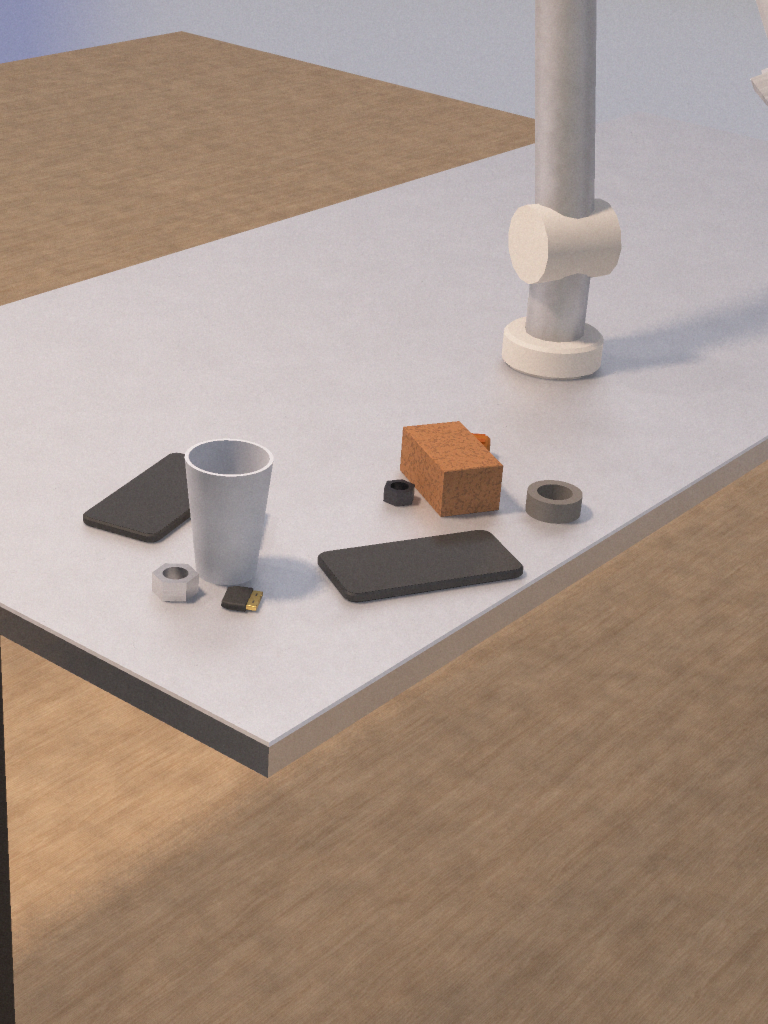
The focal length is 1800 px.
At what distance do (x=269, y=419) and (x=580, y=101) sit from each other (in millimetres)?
449

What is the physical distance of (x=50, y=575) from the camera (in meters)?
1.448

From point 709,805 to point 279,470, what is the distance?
4.630 ft

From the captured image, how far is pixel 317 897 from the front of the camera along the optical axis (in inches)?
100.85

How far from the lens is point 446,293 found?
2107mm

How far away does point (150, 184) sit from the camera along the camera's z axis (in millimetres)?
5595

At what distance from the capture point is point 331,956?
2.452 m

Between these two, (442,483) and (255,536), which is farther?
(442,483)

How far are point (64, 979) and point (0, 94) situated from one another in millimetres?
4700

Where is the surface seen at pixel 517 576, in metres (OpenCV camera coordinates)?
(0.111, 0.054, 1.491)

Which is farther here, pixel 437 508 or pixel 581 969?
pixel 581 969

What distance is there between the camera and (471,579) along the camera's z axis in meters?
1.473

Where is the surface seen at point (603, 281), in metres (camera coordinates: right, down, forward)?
(0.266, -0.280, 2.181)

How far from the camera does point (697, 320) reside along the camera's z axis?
2079 millimetres

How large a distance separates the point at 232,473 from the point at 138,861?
1284mm

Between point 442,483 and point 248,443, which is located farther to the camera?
point 442,483

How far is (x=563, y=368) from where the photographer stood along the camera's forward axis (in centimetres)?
188.0
